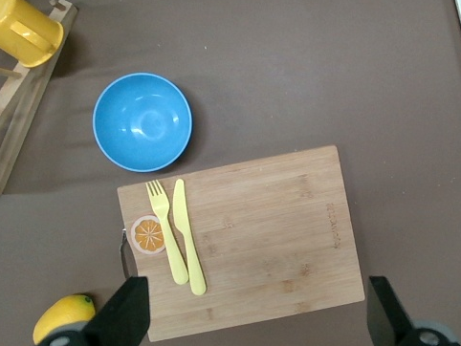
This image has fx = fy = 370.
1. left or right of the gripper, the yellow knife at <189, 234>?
left
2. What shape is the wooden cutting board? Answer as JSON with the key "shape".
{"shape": "rectangular"}
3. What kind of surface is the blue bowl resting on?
A plain grey-brown surface
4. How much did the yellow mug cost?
I can't tell the mug's price from the photo.
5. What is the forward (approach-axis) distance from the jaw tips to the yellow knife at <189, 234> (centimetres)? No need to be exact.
37 cm
